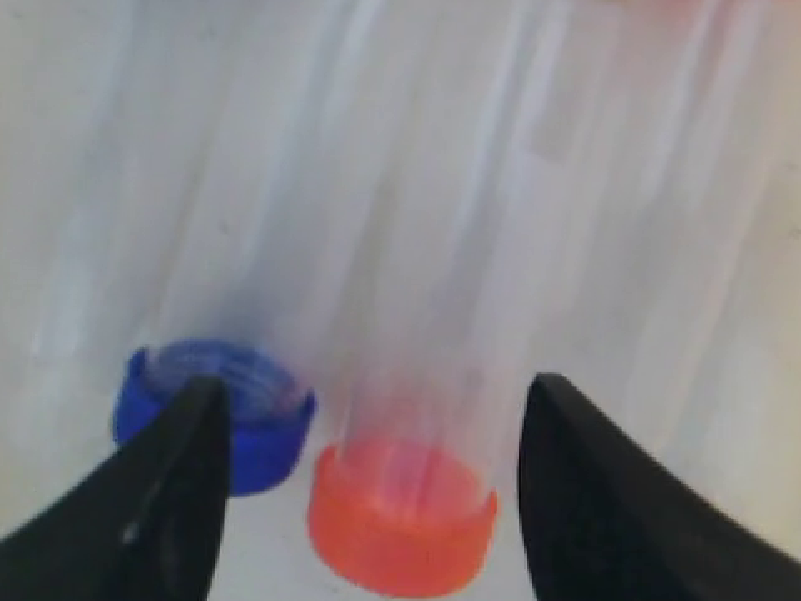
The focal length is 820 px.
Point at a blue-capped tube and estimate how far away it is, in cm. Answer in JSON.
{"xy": [247, 428], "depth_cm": 14.3}
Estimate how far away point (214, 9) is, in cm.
15.3
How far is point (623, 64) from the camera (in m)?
0.151
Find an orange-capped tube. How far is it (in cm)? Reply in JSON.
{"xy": [399, 518], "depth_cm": 14.8}
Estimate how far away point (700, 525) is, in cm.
7.9
